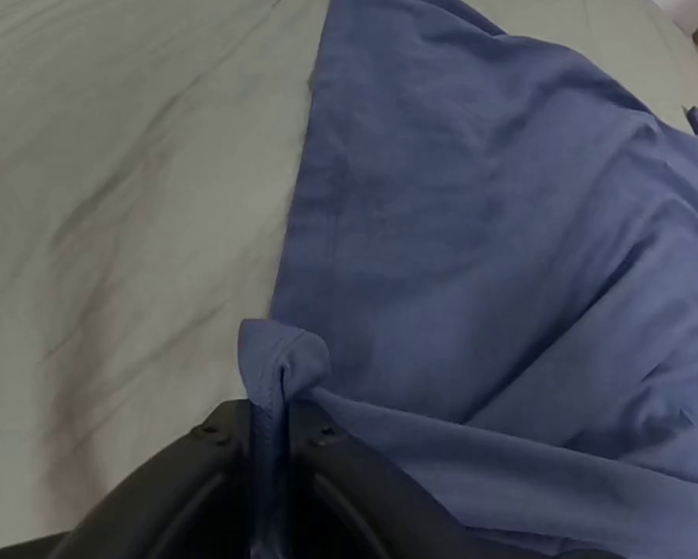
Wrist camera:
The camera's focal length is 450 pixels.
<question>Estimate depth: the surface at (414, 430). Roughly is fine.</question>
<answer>approx. 0.14 m</answer>
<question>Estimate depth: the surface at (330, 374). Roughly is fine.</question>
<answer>approx. 0.15 m</answer>
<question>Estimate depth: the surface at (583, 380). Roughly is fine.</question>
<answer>approx. 0.17 m</answer>
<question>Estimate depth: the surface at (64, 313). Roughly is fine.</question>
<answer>approx. 0.12 m</answer>
